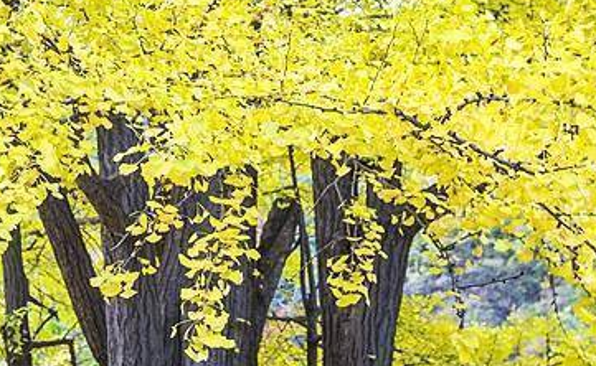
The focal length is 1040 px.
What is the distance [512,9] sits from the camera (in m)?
4.24

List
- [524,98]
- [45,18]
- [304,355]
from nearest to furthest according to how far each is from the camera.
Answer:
[524,98] < [45,18] < [304,355]

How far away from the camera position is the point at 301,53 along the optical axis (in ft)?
9.05

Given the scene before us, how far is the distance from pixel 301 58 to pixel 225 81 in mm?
437

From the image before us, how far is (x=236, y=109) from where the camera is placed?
2.32 m

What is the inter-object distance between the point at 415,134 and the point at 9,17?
1357 mm

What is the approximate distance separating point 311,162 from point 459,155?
241cm

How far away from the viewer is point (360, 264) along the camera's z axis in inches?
141

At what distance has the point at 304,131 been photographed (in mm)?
2356

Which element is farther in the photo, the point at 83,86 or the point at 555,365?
the point at 555,365

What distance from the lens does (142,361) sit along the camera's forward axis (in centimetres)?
446

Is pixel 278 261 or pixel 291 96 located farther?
pixel 278 261

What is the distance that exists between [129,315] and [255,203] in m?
0.73

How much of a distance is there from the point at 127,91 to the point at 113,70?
0.65ft

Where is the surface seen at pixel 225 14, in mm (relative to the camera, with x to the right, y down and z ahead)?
(-213, -497, 3024)

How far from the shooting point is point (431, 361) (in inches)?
228

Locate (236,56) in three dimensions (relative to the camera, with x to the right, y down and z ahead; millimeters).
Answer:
(-162, -334, 2731)

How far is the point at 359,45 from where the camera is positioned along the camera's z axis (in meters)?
3.04

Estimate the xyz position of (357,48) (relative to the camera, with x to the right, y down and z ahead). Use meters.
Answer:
(0.17, -0.39, 3.02)

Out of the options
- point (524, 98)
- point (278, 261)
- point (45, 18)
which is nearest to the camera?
point (524, 98)

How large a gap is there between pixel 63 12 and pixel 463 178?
1.41 m

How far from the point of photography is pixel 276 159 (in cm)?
440

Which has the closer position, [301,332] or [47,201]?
[47,201]
